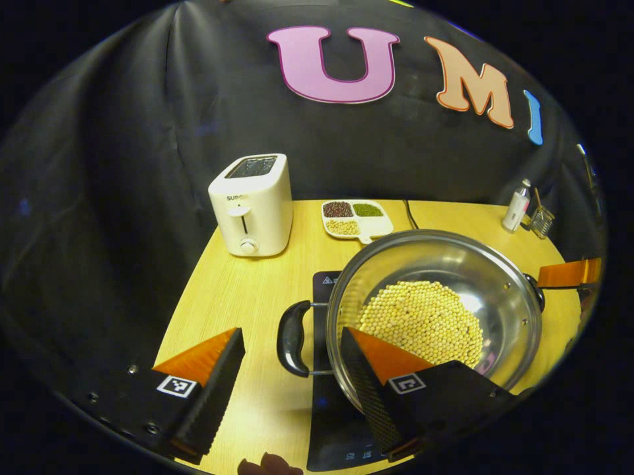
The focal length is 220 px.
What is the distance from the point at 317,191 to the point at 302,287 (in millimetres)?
348

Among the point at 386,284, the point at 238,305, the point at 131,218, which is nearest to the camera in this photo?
the point at 386,284

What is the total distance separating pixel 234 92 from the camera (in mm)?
371

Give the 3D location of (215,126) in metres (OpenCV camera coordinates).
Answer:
(-0.252, -0.334, 0.432)

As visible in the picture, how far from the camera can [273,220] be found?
35.4 centimetres

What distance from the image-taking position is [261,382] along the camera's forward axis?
201 millimetres

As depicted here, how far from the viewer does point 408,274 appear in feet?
0.82

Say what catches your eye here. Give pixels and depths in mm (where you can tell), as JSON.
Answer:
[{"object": "white toaster", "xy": [251, 205], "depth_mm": 324}, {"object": "yellow desk", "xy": [237, 296], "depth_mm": 322}, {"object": "steel pot", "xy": [434, 311]}, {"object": "black induction cooktop", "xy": [328, 423]}]

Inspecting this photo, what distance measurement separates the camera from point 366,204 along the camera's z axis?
0.55m

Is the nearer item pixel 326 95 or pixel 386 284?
pixel 386 284

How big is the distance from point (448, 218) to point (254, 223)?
0.52 m

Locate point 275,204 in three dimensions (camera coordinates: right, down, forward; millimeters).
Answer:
(-68, -64, 343)

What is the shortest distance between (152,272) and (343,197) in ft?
1.94

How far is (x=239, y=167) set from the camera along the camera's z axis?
0.40 metres

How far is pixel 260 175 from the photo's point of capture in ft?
1.19

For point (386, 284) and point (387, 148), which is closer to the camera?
point (386, 284)

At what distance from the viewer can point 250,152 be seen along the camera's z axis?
49.5cm

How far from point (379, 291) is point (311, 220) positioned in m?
0.31
